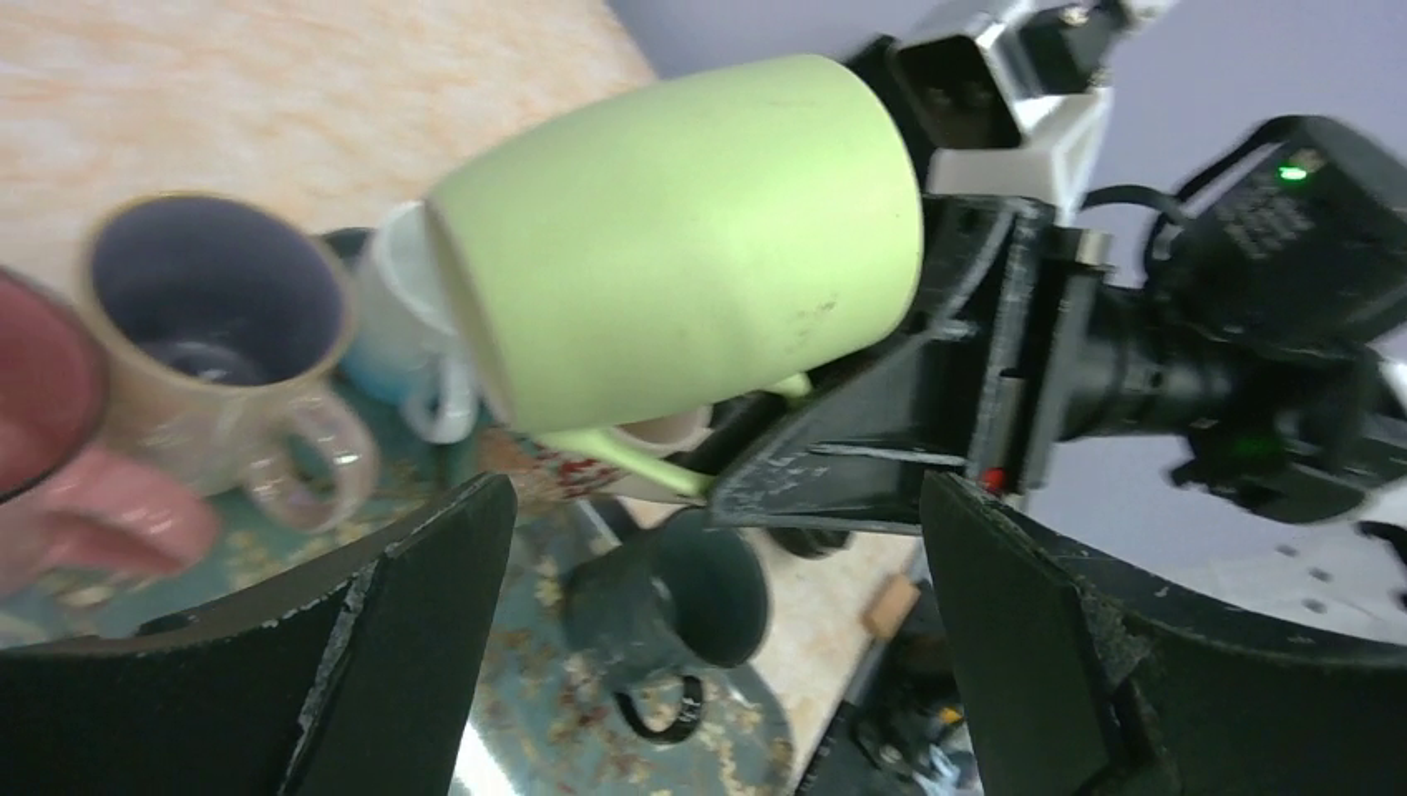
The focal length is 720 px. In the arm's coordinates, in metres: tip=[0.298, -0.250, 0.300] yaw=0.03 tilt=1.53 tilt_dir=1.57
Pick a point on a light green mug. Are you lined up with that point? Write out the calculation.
Light green mug: at (676, 236)
Where the gripper would land if lowered straight down: (334, 727)
Gap right in the image ~ -0.026 m (measured parallel to the ground, though from here the point appears right of the landing spot)
Gap up in the image ~ 0.045 m
Image right, in the arm's axes = (cos(yaw), sin(yaw)) = (cos(0.03), sin(0.03)) = (1.000, 0.030)
Image up, in the arm's axes = (-sin(yaw), cos(yaw)) = (-0.030, 1.000)
Move = gap right * image right + gap up * image up = -0.026 * (1.000, 0.030) + 0.045 * (-0.030, 1.000) = (-0.027, 0.044) m
New position = tip + move = (0.298, -0.250) + (-0.027, 0.044) = (0.271, -0.206) m
Length of the move = sqrt((-0.027)**2 + 0.044**2) = 0.052 m
Lined up (within 0.02 m)? 0.052 >= 0.02, so no
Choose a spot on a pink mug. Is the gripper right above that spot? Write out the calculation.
Pink mug: at (95, 513)
Where the gripper would land if lowered straight down: (334, 727)
Gap right in the image ~ -0.109 m
Gap up in the image ~ 0.026 m
Image right, in the arm's axes = (cos(yaw), sin(yaw)) = (cos(0.03), sin(0.03)) = (1.000, 0.030)
Image up, in the arm's axes = (-sin(yaw), cos(yaw)) = (-0.030, 1.000)
Move = gap right * image right + gap up * image up = -0.109 * (1.000, 0.030) + 0.026 * (-0.030, 1.000) = (-0.110, 0.023) m
New position = tip + move = (0.298, -0.250) + (-0.110, 0.023) = (0.188, -0.227) m
Length of the move = sqrt((-0.110)**2 + 0.023**2) = 0.112 m
Lined up (within 0.02 m)? 0.112 >= 0.02, so no
